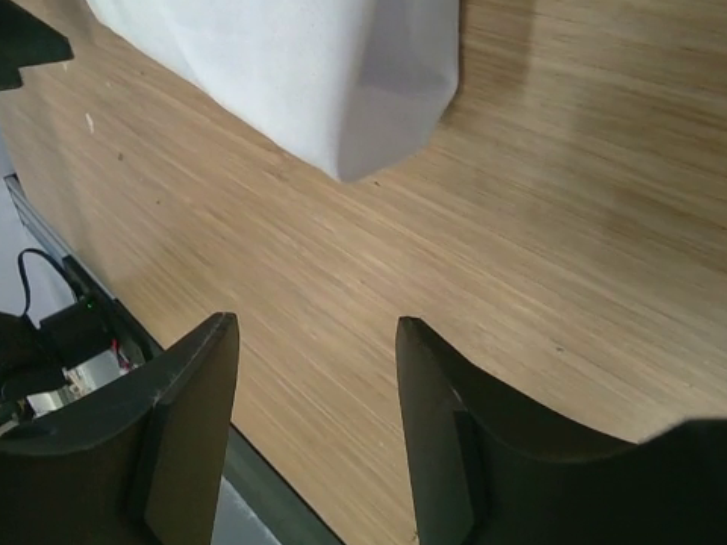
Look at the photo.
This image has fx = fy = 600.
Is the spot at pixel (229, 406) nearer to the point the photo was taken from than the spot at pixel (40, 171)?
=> yes
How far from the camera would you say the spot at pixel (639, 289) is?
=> 5.9 in
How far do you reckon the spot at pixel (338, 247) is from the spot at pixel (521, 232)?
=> 3.6 in
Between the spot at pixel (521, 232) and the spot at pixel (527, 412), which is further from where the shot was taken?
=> the spot at pixel (521, 232)
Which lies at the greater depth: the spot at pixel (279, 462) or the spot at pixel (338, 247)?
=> the spot at pixel (279, 462)
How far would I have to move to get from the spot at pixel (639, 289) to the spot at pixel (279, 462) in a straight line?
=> 13.4 in
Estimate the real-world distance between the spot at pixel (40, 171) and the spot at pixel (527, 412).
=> 25.5 in
